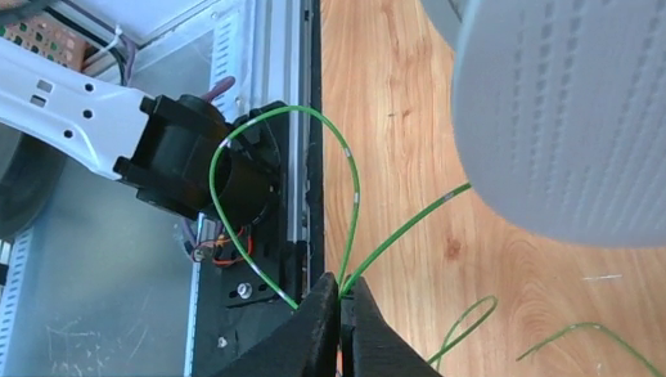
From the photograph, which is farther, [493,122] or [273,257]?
[273,257]

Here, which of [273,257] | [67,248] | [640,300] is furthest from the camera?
[67,248]

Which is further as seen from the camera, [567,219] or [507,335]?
[507,335]

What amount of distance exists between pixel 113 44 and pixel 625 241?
0.743 m

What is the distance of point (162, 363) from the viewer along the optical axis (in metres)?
0.534

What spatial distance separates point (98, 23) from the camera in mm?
758

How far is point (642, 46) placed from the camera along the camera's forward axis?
0.093 metres

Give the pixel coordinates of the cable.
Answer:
(399, 230)

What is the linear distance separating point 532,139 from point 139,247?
574 millimetres

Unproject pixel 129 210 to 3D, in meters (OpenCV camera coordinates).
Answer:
(-0.237, 0.027, 0.662)

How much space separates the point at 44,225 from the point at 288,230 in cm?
44.3

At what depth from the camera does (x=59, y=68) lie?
1.256ft

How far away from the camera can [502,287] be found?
1.203 ft

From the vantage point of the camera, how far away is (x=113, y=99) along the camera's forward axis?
39.6 centimetres

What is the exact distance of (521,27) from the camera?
0.285 ft

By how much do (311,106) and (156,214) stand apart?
22.0cm

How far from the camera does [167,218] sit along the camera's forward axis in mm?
611

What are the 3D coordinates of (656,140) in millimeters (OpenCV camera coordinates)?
(72, -11, 118)
